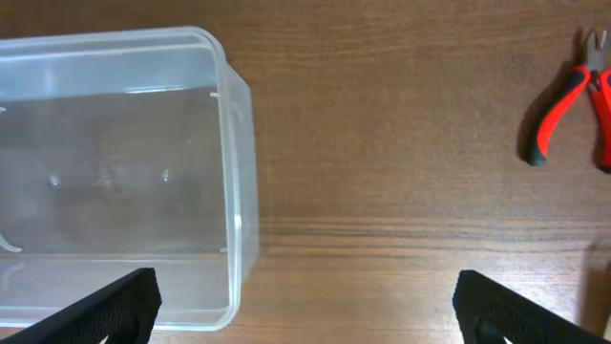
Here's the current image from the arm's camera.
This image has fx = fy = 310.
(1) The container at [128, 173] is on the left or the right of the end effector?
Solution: Left
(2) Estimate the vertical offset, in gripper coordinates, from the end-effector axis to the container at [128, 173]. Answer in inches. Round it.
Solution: 2 inches down
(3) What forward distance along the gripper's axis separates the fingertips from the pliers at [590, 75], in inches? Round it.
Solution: About 7 inches
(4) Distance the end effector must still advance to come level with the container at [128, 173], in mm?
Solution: About 197 millimeters
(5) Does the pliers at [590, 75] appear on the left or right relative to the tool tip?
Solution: Right
